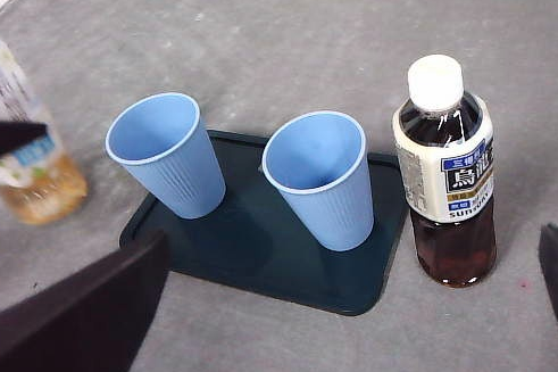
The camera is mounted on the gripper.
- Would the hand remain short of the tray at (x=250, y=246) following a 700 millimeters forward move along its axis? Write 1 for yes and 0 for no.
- 0
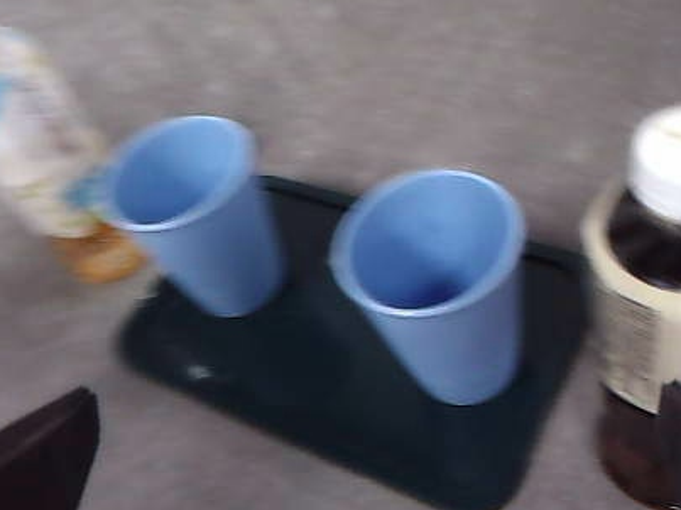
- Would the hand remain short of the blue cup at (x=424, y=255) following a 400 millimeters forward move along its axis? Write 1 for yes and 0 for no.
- 0
